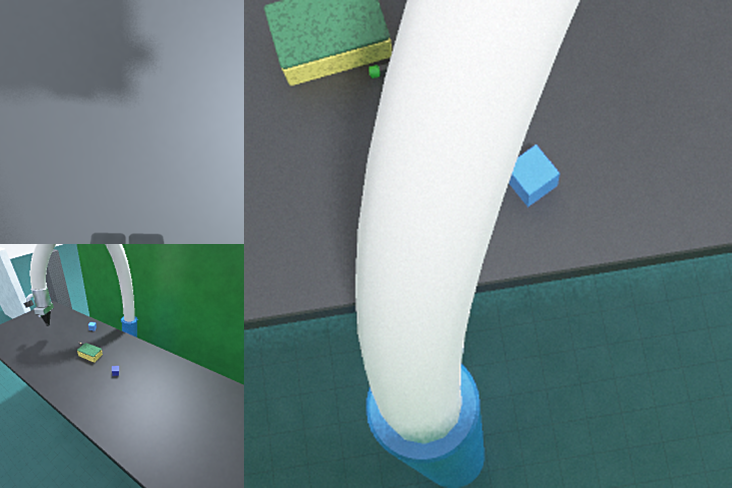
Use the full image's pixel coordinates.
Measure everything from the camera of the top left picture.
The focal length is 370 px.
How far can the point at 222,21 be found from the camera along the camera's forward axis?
0.542 ft

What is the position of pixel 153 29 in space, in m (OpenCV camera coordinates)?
(0.015, -0.043, 0.172)

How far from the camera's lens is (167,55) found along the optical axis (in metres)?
0.17

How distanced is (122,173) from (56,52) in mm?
71

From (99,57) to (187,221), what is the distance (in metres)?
0.10

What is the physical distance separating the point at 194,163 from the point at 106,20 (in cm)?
8.2

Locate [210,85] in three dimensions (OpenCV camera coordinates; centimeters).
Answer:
(4.1, -1.7, 17.4)

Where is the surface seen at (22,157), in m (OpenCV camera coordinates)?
(-0.055, 0.020, 0.205)

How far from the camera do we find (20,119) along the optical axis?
0.650 feet

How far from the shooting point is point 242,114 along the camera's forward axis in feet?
0.57

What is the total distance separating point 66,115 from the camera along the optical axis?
0.632 ft

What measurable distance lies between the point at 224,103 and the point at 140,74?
1.66 inches

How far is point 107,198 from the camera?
0.20m

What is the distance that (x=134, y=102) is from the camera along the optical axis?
0.602 ft

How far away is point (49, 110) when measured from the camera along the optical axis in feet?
0.64

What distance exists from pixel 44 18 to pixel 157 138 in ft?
0.27

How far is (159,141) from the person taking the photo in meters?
0.19
